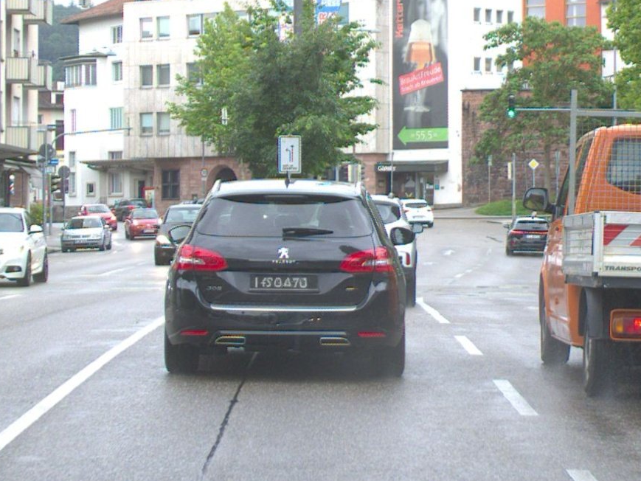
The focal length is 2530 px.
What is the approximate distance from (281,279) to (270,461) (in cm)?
509

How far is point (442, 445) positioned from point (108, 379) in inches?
171

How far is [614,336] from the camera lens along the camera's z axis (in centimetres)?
1790

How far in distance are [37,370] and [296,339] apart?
1840mm

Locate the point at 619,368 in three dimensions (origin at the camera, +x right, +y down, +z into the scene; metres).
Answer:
(1.92, 0.82, 16.22)

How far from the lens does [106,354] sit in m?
19.3

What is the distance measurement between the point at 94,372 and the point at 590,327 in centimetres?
365

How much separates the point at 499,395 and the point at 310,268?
5.93ft

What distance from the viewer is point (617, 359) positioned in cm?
1688

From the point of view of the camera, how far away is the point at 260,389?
667 inches

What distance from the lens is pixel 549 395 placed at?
1652cm

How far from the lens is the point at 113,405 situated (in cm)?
1535

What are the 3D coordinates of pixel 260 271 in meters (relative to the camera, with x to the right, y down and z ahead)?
(-0.40, 0.20, 17.08)

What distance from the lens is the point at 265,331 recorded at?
17.5 meters

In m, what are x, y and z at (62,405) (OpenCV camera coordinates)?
(-1.57, 1.00, 15.42)

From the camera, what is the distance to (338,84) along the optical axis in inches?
2289

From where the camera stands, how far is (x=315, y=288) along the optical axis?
57.1 ft
